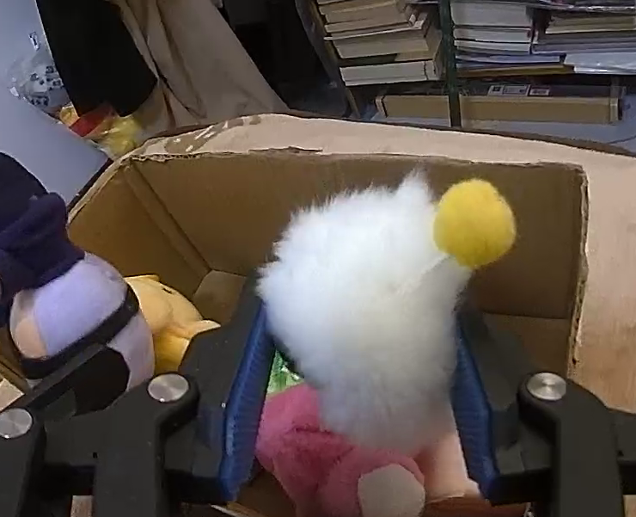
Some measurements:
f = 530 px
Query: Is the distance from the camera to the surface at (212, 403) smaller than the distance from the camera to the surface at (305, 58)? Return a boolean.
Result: True
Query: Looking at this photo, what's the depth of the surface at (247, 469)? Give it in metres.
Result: 0.083
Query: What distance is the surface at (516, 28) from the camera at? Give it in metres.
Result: 0.835
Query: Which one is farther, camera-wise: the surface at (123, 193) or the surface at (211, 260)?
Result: surface at (211, 260)
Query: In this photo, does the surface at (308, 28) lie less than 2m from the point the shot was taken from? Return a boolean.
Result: True
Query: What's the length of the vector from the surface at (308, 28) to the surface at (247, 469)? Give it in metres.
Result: 1.048
